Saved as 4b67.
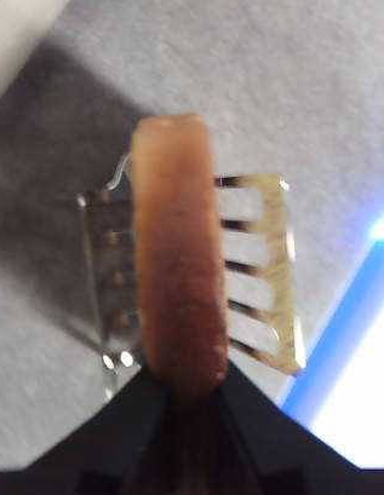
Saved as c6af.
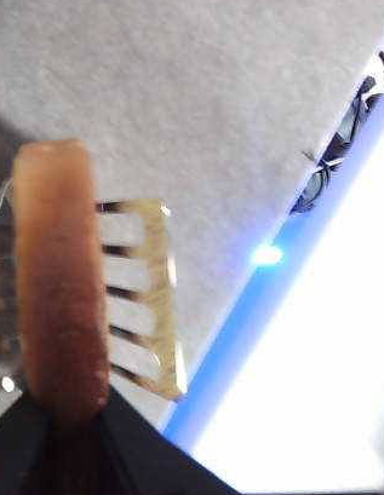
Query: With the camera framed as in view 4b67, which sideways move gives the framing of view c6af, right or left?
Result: right
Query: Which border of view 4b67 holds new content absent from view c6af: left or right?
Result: left
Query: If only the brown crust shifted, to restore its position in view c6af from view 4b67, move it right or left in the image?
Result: left
